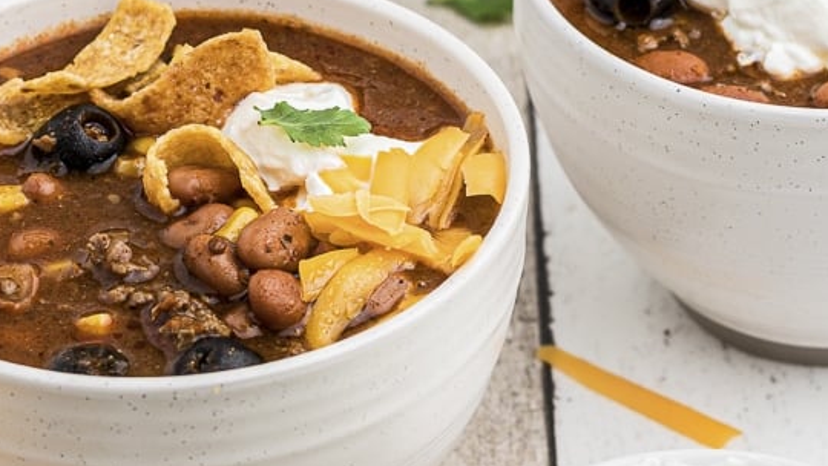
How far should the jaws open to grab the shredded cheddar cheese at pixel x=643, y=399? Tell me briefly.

About 0.6cm across.

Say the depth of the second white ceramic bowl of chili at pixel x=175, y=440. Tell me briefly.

That's 61.7cm.

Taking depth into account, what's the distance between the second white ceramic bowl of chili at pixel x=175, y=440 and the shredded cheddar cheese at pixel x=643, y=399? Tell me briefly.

Best guess: 14.7cm.

